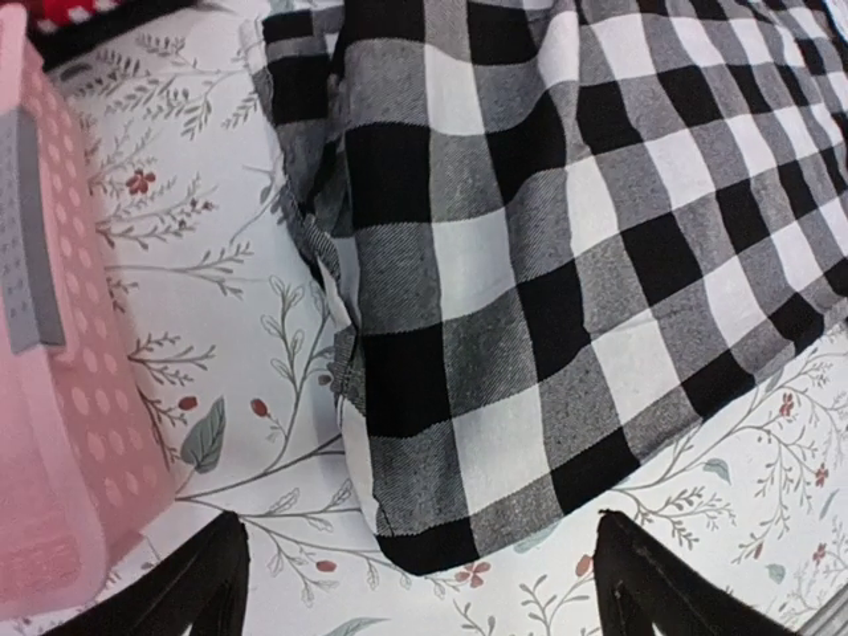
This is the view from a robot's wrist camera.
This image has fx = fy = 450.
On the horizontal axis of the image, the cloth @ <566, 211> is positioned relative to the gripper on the right.
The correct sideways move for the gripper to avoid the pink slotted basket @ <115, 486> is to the right.
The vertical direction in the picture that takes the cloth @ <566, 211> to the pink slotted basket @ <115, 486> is down.
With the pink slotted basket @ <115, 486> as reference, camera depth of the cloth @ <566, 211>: farther.
